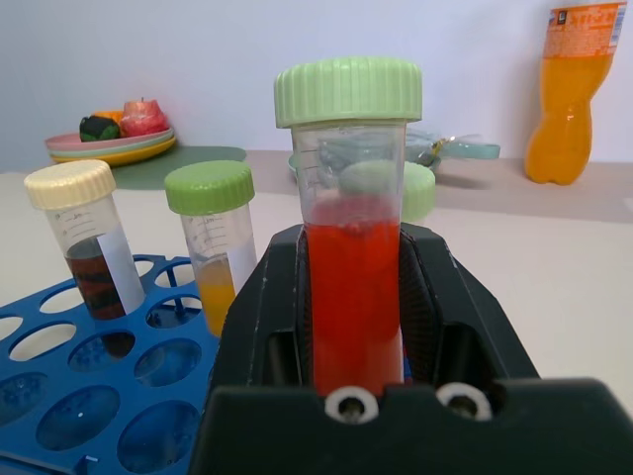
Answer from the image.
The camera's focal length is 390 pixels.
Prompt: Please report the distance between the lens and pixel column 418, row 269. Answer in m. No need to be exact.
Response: It's roughly 0.08 meters from the lens.

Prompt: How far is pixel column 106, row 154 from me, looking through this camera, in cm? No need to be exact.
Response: Depth: 61 centimeters.

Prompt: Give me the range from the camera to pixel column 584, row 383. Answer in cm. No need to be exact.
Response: 6 centimeters or so.

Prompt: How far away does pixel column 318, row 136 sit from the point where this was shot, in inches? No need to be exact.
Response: Pixel column 318, row 136 sits about 3 inches away.

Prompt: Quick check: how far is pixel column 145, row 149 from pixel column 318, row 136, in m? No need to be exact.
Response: About 0.65 meters.

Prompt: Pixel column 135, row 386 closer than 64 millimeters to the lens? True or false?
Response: false

